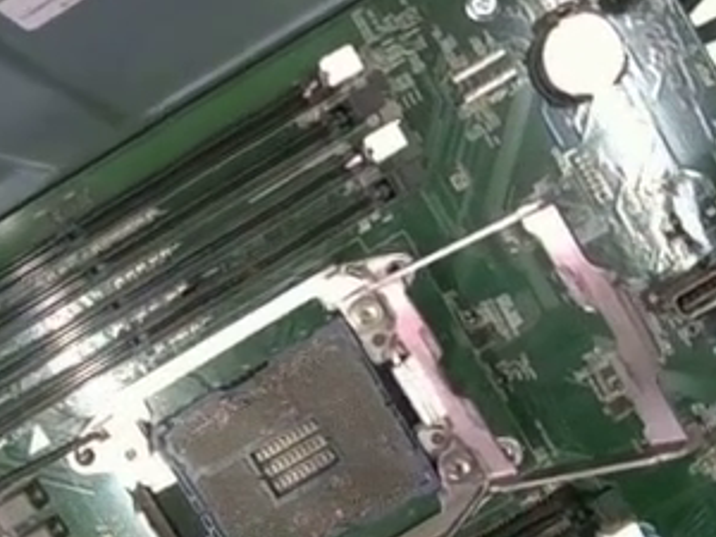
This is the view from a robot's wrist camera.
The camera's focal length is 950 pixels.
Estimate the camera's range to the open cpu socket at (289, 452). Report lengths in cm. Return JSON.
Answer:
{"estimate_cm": 24.4}
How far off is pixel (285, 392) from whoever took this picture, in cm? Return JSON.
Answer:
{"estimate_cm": 24.3}
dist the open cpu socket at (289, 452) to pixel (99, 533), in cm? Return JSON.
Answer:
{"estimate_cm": 5.6}
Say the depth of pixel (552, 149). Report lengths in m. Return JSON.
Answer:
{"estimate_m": 0.247}
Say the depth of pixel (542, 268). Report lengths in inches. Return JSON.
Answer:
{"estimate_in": 9.8}
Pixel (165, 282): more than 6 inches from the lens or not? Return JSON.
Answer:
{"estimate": true}
